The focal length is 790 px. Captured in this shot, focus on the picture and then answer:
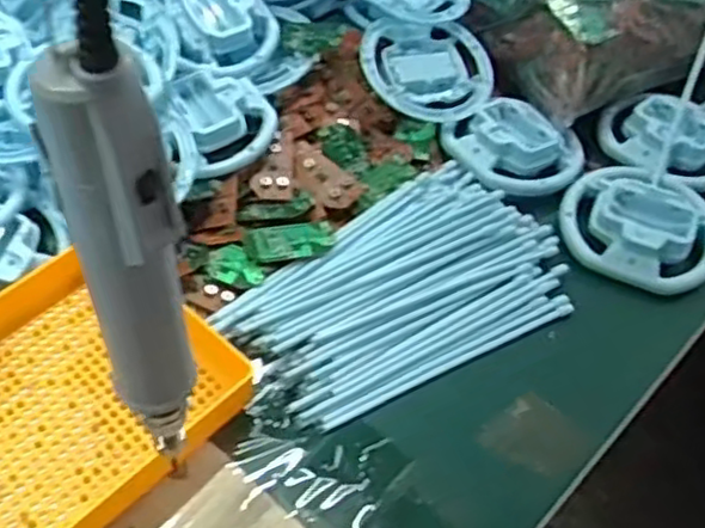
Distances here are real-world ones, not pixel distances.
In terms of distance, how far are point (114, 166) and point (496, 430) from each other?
340 mm

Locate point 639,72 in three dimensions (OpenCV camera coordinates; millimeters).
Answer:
(206, -140, 605)

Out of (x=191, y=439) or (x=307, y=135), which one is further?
(x=307, y=135)

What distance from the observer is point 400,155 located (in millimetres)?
594

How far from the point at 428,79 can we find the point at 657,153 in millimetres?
170

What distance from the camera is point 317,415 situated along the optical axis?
0.470 meters

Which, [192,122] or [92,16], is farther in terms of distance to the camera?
[192,122]

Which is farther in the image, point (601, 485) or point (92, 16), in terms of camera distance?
point (601, 485)

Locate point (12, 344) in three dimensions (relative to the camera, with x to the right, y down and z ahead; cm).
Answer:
(-20.8, 5.0, 46.4)

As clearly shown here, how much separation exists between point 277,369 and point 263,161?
0.510 ft

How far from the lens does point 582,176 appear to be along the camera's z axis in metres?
0.604

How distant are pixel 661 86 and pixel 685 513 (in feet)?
2.272

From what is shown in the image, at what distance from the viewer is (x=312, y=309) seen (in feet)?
1.653

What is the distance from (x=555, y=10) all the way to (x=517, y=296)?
22.2cm

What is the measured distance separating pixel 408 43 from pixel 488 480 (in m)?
0.332

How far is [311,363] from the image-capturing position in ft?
1.594

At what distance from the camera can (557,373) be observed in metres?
0.520

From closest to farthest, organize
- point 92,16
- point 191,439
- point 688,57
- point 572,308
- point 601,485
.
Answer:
point 92,16 < point 191,439 < point 572,308 < point 688,57 < point 601,485

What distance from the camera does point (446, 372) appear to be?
50.0 cm

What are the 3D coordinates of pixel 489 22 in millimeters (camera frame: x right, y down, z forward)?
(107, -192, 641)

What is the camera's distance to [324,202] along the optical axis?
55.6 centimetres

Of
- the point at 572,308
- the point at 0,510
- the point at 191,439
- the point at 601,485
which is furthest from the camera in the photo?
the point at 601,485

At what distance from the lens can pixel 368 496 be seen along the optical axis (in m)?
0.450
